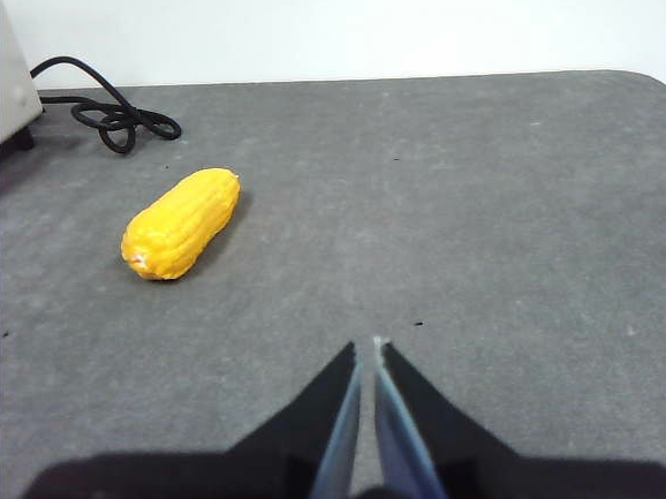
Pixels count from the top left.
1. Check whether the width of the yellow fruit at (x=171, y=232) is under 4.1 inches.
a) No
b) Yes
b
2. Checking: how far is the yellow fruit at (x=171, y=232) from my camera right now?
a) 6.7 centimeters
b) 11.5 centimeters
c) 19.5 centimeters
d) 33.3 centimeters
d
